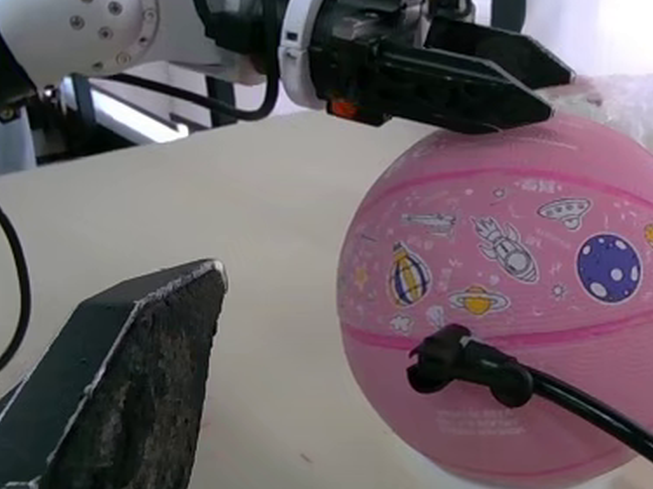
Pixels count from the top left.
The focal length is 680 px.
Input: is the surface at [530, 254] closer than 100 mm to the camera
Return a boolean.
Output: False
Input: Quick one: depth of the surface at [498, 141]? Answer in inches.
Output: 10.7 in
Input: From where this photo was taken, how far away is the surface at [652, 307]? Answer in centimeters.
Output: 24.3 cm
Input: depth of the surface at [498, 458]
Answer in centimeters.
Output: 26.9 cm
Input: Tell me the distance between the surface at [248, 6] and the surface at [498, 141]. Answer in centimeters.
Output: 13.0 cm
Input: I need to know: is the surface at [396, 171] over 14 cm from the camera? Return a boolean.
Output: True
